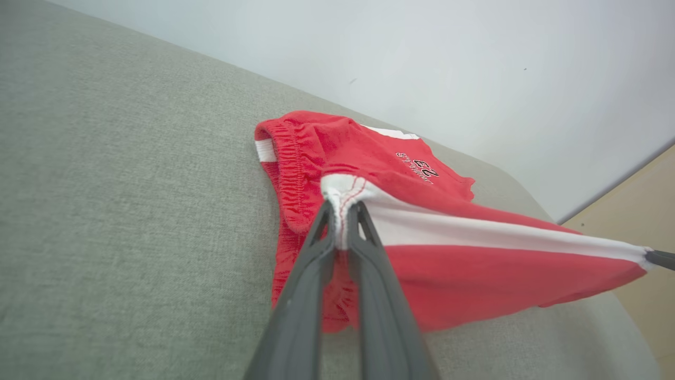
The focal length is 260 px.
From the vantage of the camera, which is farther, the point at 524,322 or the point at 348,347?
the point at 524,322

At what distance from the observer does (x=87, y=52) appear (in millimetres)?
212

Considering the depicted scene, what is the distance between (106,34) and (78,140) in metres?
0.186

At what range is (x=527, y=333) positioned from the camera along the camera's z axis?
0.237 metres

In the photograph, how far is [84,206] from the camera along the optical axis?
0.426 feet

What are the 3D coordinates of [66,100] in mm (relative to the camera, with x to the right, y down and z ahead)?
(-191, -70, 166)

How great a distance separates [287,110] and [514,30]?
1.803 ft

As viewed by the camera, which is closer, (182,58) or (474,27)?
(182,58)

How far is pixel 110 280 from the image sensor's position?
0.383 feet

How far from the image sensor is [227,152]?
0.658ft

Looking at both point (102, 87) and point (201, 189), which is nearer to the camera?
point (201, 189)

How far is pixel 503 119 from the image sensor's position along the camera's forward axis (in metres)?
0.677

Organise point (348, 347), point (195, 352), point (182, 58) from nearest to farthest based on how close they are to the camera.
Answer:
point (195, 352) → point (348, 347) → point (182, 58)

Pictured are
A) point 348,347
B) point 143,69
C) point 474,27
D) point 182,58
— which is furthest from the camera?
point 474,27

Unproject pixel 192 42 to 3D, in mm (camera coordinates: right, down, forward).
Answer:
(-257, -278, 433)

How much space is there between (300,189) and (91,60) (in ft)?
0.718

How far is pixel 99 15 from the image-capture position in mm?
375

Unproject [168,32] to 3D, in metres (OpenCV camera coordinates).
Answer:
(-0.290, -0.286, 0.415)

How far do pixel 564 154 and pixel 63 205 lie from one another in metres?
1.139

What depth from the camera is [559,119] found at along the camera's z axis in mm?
704

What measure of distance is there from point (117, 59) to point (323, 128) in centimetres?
20.1

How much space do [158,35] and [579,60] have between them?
0.908 m

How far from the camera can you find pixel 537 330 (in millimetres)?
248
